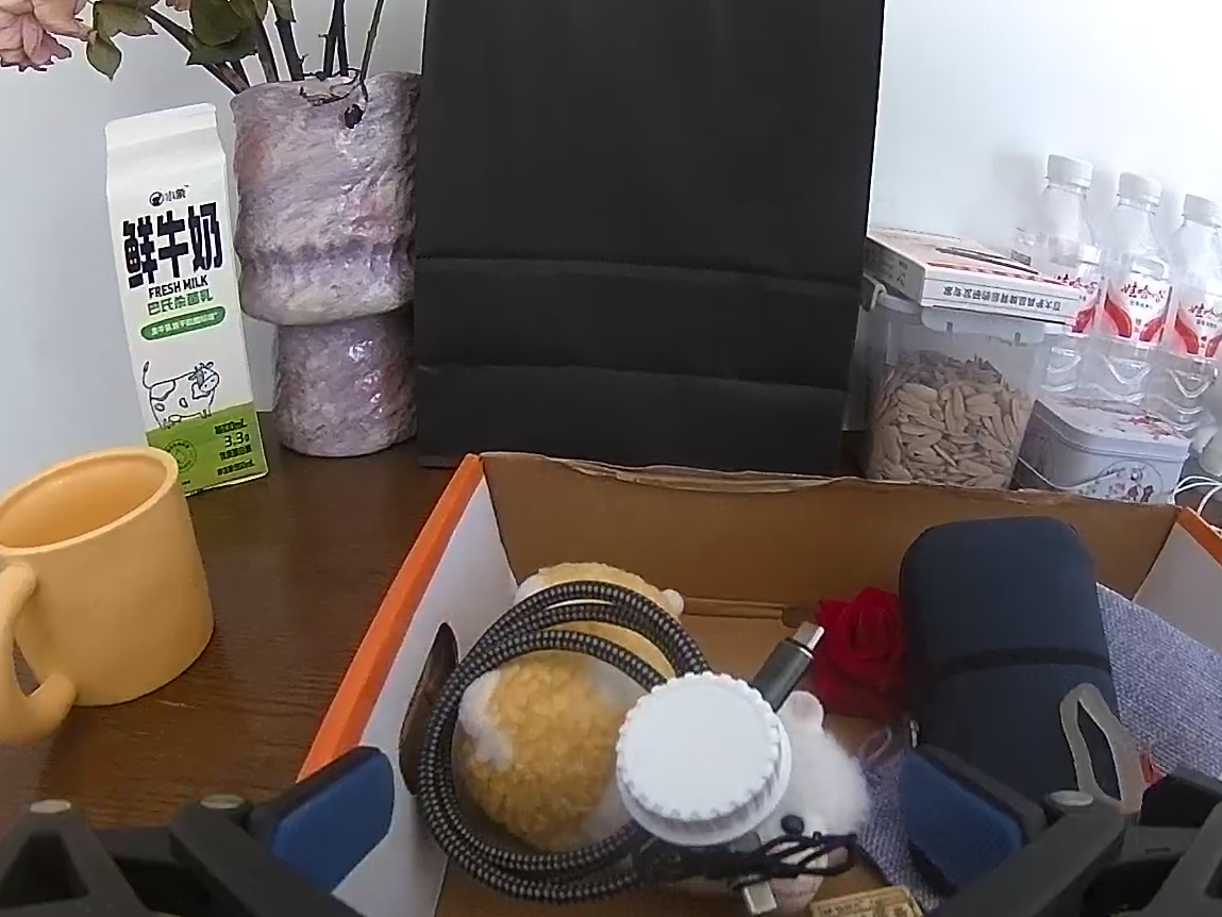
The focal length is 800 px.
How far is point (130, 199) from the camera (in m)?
0.333
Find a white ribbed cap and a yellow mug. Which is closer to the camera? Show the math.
White ribbed cap: pixel (702, 747), depth ≈ 17.3 cm
Yellow mug: pixel (99, 588), depth ≈ 24.7 cm
Comparison: 17.3 < 24.7
Closer to the camera: white ribbed cap
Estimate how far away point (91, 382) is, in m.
0.568
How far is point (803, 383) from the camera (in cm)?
44.4
